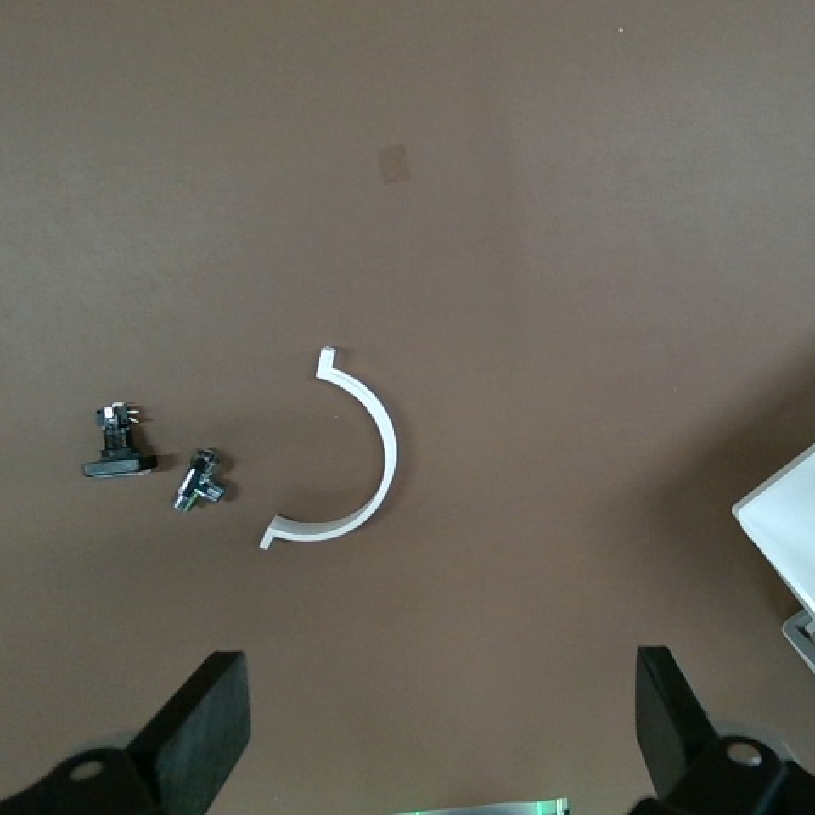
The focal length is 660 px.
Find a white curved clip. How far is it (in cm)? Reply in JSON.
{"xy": [391, 450], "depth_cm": 59.9}
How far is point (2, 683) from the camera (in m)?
0.647
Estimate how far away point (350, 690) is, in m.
0.655
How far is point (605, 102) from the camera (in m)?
0.549
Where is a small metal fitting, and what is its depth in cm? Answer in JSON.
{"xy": [199, 481], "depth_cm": 60.0}
